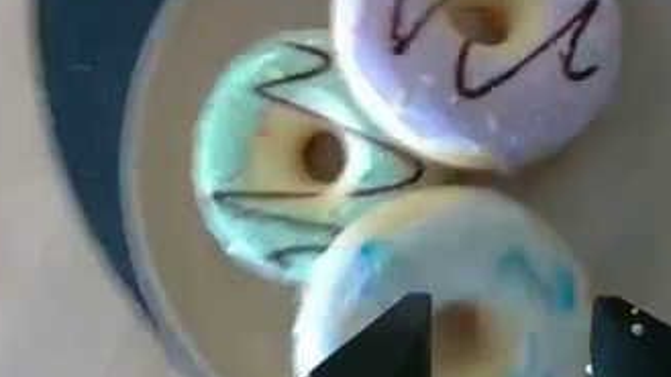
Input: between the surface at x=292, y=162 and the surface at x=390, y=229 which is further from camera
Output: the surface at x=292, y=162
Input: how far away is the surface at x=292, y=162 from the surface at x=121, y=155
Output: roughly 9.1 centimeters
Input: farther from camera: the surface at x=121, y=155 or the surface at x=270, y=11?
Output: the surface at x=121, y=155
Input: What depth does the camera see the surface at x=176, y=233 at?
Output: roughly 23.9 centimeters
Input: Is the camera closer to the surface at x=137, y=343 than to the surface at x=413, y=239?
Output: no
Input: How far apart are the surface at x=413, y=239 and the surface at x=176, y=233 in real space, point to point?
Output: roughly 10.1 centimeters
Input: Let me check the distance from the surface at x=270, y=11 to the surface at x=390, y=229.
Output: roughly 10.1 centimeters
